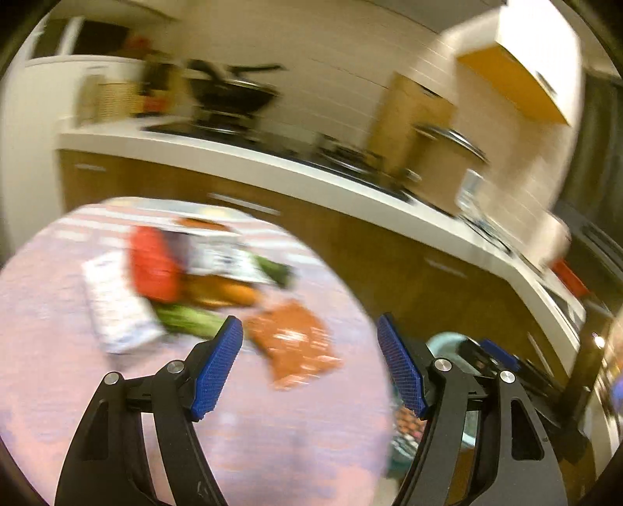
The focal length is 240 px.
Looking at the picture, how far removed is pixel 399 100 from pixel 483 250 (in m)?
0.683

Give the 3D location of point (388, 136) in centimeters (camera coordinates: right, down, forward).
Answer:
(31.0, -48.6, 83.5)

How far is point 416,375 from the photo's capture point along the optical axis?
7.0cm

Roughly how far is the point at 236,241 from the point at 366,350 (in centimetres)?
20.5

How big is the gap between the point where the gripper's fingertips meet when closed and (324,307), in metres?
0.192

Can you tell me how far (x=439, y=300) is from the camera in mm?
603

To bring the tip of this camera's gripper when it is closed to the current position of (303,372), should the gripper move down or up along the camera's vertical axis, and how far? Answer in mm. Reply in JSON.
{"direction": "down", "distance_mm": 83}

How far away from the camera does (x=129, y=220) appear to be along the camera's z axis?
30.8 centimetres

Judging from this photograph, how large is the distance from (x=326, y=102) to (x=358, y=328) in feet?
2.904

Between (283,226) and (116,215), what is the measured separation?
13.27 inches

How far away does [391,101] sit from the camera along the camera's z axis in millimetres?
772

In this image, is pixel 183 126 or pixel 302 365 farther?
pixel 183 126

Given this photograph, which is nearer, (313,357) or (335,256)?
(313,357)

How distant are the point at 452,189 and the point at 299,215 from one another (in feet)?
1.476

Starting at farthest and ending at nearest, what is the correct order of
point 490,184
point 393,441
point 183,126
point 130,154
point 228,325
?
1. point 490,184
2. point 183,126
3. point 130,154
4. point 393,441
5. point 228,325

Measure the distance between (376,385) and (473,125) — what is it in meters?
1.164

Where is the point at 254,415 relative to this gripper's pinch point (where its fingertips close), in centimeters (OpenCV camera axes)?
(-5.1, 10.7, 4.7)

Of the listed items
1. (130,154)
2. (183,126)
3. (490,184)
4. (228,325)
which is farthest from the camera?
(490,184)

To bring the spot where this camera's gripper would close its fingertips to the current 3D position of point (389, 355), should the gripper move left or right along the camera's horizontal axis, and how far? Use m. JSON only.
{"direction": "right", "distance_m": 0.035}

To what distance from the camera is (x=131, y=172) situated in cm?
42.3

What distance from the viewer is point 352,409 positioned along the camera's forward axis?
209 millimetres

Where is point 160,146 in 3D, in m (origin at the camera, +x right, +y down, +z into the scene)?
(-0.315, -0.233, 0.388)

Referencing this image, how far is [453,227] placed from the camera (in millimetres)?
523

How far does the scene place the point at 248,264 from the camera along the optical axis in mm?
300

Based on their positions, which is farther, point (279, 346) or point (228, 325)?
point (279, 346)

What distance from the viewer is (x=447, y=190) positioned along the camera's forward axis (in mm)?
585

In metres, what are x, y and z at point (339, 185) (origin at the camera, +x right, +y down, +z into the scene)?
(0.053, -0.137, 0.438)
